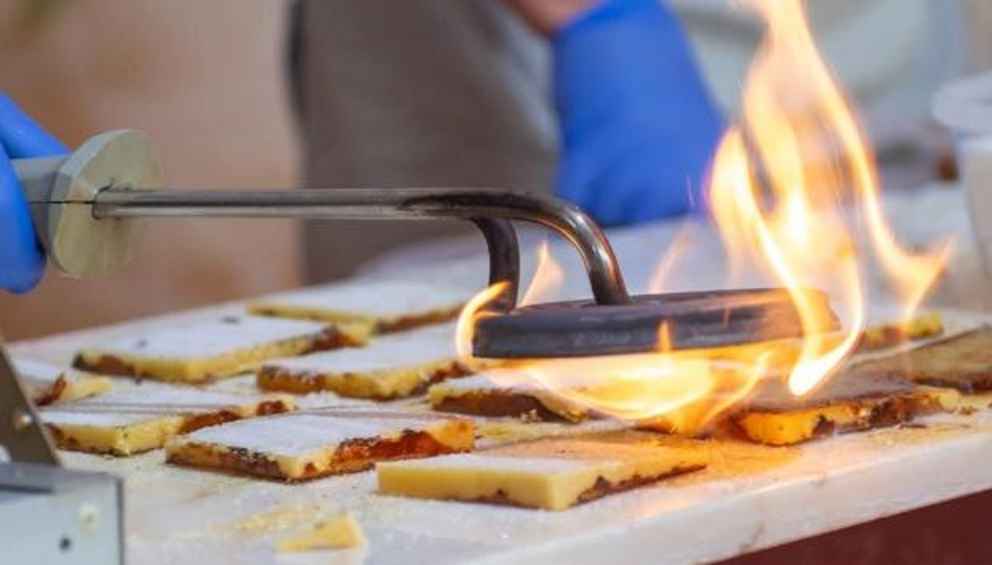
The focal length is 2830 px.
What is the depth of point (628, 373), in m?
0.975
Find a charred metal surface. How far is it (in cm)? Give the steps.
Position in the image: (642, 324)
Endpoints: (476, 336), (831, 311)
Span in pixels = sqrt((831 - 476)^2 + (336 - 311)^2) = 356 px
Real span: about 10.6 cm
Depth = focal length * real span / span in pixels = 2830 * 10.6 / 356 = 84.3 cm
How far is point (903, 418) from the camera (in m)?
0.915
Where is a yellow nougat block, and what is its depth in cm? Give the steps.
Position in the image: (536, 471)
Endpoints: (380, 484), (703, 461)
Span in pixels = sqrt((703 - 380)^2 + (484 - 461)^2) = 324 px
Real span: about 9.7 cm
Depth = focal length * real span / span in pixels = 2830 * 9.7 / 324 = 84.7 cm
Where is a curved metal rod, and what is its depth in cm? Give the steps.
Position in the image: (381, 207)
Endpoints: (103, 192), (607, 240)
Span in pixels = sqrt((607 - 103)^2 + (240 - 192)^2) = 506 px
Real span: about 15.9 cm
Depth = focal length * real span / span in pixels = 2830 * 15.9 / 506 = 88.9 cm
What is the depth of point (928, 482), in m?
0.871
